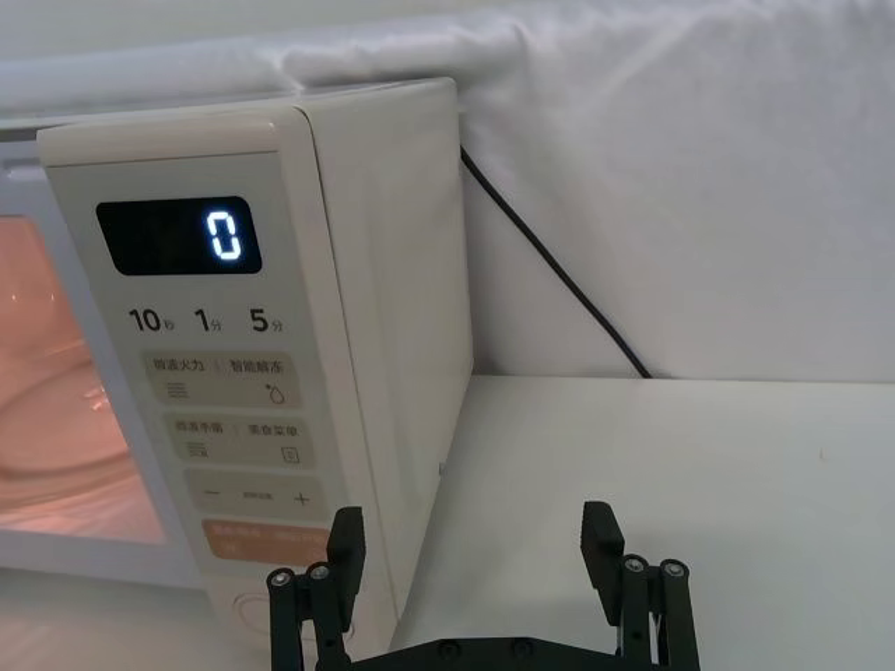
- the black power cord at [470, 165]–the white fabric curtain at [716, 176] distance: 185 millimeters
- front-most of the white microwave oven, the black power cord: The white microwave oven
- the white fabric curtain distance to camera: 407 millimeters
